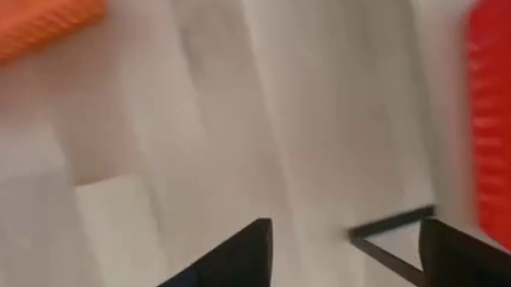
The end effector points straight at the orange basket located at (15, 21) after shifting 164 mm left and 67 mm up.
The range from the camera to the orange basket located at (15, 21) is 194 mm.
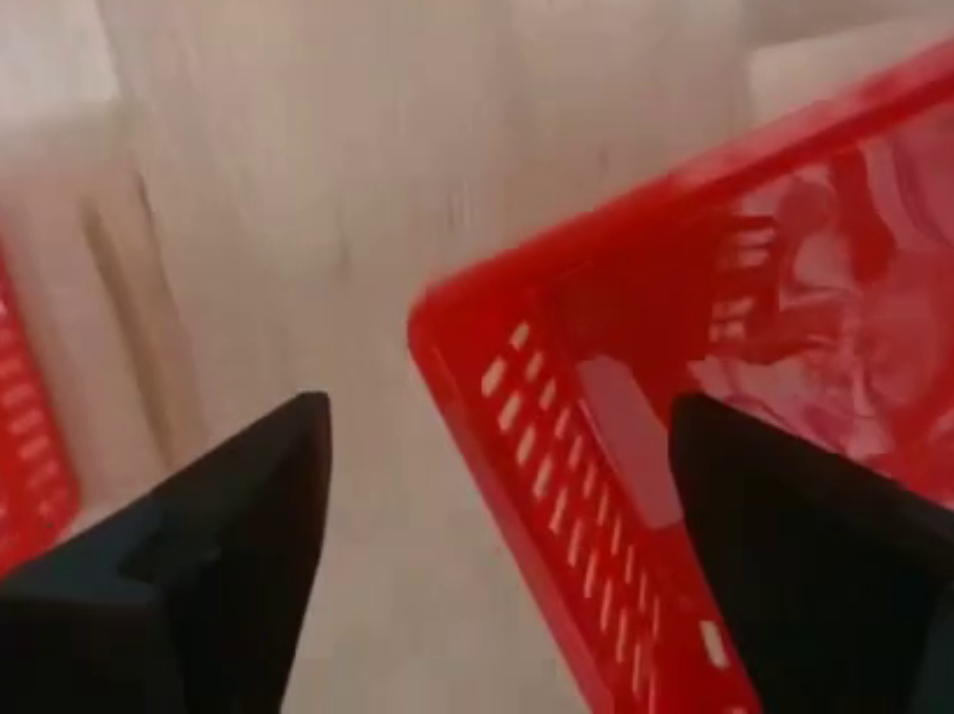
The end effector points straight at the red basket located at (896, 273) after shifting 87 mm right and 4 mm up.
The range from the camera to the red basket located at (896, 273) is 161 mm.
